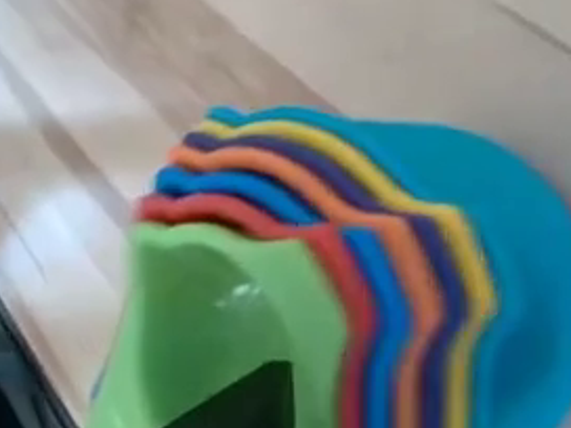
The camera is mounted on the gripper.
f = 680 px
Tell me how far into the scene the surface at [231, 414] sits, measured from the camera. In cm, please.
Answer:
8.4 centimeters
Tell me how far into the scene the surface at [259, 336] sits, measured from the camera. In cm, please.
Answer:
11.1 centimeters
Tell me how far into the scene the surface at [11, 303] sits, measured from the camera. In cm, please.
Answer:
41.3 centimeters
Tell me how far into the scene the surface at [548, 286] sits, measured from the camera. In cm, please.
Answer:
11.9 centimeters
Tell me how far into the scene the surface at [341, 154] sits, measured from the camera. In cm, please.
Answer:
10.7 centimeters
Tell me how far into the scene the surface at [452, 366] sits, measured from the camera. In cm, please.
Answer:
9.6 centimeters
